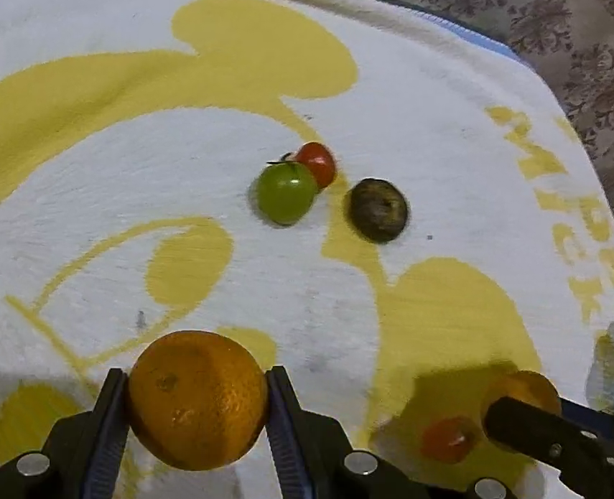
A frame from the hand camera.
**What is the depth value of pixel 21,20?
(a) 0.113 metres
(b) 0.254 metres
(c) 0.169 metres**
b

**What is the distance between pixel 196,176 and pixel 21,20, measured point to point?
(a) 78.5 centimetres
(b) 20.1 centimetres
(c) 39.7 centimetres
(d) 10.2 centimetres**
b

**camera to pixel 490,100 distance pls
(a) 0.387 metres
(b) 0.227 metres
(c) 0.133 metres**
a

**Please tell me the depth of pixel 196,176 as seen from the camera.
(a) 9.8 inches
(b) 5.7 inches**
a

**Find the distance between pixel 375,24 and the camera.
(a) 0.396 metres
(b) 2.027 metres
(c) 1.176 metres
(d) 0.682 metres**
a

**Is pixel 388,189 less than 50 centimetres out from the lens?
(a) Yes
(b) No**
a

